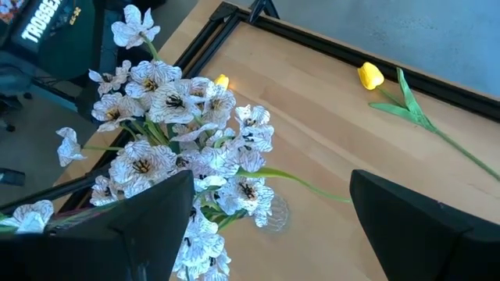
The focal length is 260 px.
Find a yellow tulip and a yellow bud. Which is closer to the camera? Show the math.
Yellow tulip: at (370, 74), depth: about 43.0 cm
Yellow bud: at (221, 78), depth: about 58.1 cm
Depths: 43.0 < 58.1
Closer: yellow tulip
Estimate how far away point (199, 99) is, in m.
0.179
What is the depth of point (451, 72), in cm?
118.8
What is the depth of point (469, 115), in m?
0.373
